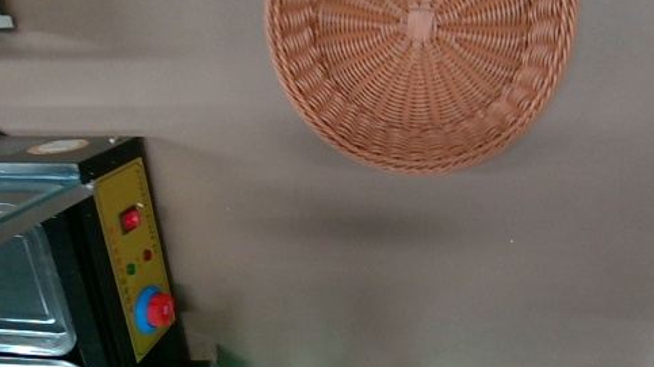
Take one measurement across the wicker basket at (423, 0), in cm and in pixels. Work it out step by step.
Real size ≈ 28.9 cm
Opposite edges: (267, 29), (573, 29)
Apparent size = 573 - 267 = 306 px
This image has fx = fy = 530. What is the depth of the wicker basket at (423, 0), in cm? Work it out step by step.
Depth = focal length * real size / apparent size = 530 * 28.9 / 306 = 50.1 cm
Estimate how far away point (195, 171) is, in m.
0.64
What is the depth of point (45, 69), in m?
0.61
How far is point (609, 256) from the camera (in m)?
0.61
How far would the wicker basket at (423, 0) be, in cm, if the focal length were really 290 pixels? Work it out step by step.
Depth = focal length * real size / apparent size = 290 * 28.9 / 306 = 27.4 cm
